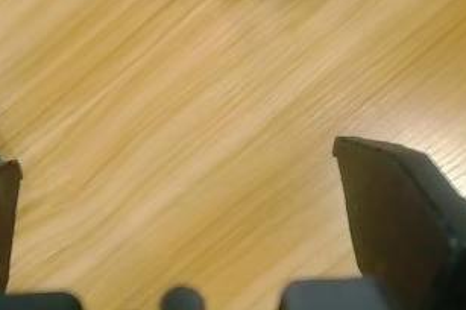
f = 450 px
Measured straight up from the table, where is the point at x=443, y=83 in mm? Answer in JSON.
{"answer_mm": 0}
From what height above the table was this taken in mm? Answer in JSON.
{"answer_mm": 294}
